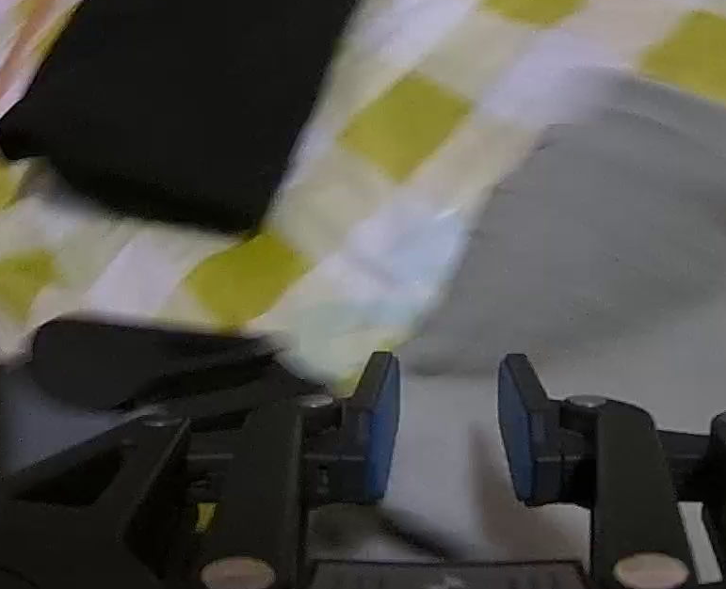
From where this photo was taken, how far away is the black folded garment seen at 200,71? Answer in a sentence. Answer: The black folded garment seen at 200,71 appears at a camera distance of 377 mm.
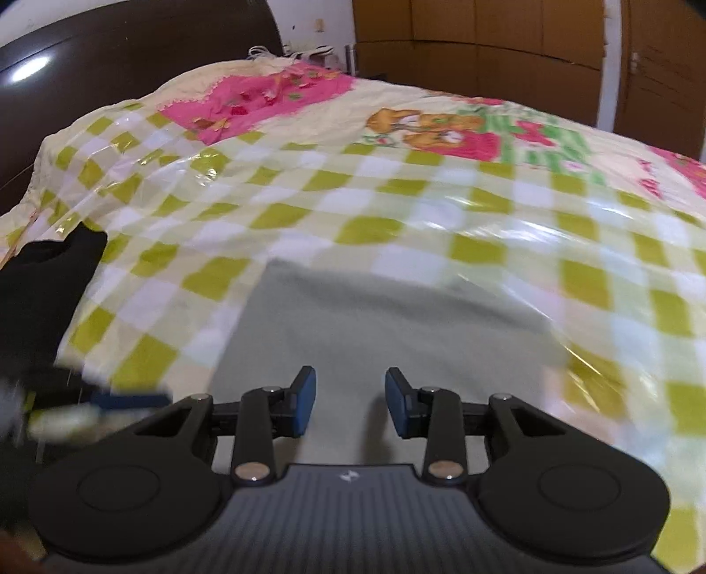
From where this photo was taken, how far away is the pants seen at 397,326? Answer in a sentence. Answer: The pants seen at 397,326 appears at a camera distance of 199 mm.
